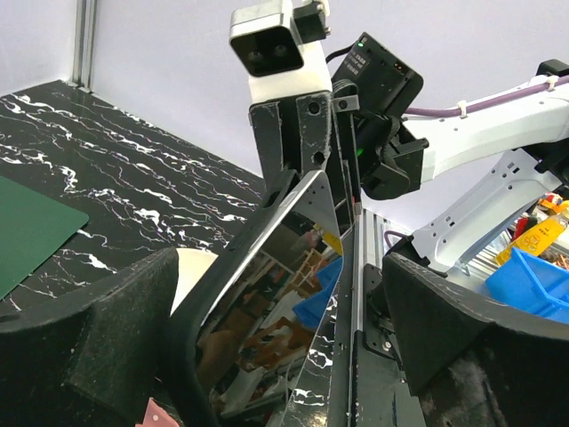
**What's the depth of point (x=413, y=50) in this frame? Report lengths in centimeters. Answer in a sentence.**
Point (x=413, y=50) has a depth from the camera of 66.7 cm.

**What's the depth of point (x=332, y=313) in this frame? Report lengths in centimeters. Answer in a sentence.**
Point (x=332, y=313) has a depth from the camera of 57.2 cm.

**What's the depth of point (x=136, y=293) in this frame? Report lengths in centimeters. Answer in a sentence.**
Point (x=136, y=293) has a depth from the camera of 10.4 cm.

